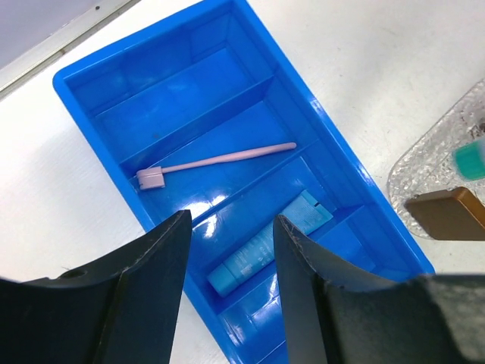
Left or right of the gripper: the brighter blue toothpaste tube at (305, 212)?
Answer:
right
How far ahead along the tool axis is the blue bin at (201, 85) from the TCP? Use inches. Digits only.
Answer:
9
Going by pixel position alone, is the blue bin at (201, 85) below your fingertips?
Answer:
no
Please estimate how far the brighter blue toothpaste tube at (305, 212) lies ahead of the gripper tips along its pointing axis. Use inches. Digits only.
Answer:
4
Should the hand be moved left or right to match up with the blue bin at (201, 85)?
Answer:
left
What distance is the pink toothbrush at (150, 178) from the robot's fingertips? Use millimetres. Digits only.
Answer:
189
